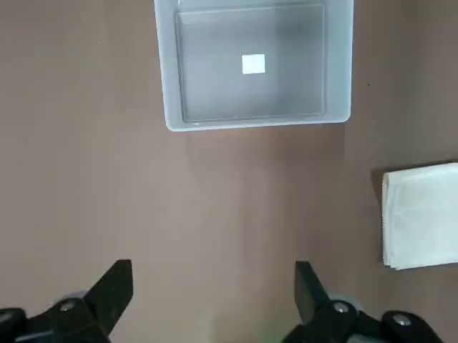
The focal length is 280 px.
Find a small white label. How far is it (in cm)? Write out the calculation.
Location: (253, 63)
Endpoints: (242, 64), (264, 63)
Size in the image = √((264 - 242)² + (64 - 63)²) = 22 px
True size ≈ 4.5 cm
Depth = focal length × true size / size in the image = 280 × 4.5 / 22 = 57.3 cm
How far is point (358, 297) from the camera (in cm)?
64.9
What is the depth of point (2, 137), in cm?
59.2
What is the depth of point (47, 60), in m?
0.56
